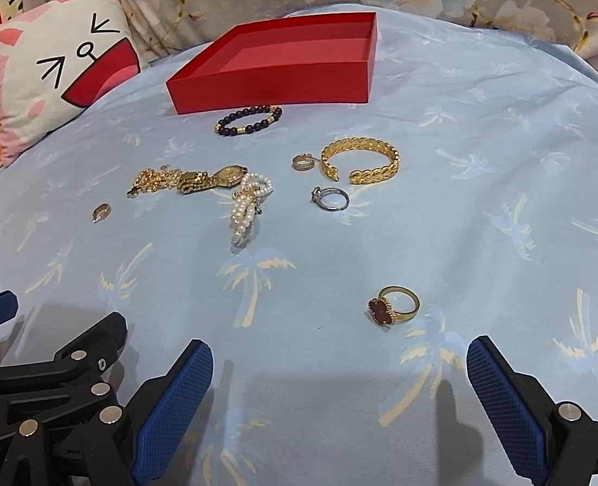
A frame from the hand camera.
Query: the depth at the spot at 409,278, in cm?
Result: 16.3 cm
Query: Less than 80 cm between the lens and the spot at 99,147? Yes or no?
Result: yes
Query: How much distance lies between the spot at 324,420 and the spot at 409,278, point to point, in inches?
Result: 3.3 in
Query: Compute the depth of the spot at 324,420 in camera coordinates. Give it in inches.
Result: 4.7 in
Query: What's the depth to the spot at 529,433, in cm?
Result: 5.7 cm
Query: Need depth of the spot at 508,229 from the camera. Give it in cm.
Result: 17.5 cm
